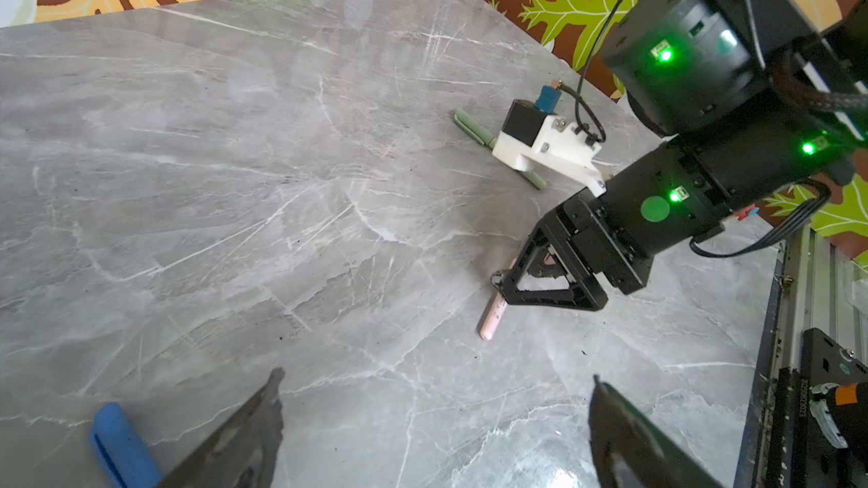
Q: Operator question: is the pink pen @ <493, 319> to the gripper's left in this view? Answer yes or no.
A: no
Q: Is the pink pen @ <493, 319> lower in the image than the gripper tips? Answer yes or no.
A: no
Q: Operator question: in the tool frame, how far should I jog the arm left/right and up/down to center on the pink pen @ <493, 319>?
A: 0.051m right / 0.118m down
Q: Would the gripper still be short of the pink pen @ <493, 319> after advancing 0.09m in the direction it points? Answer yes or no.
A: yes
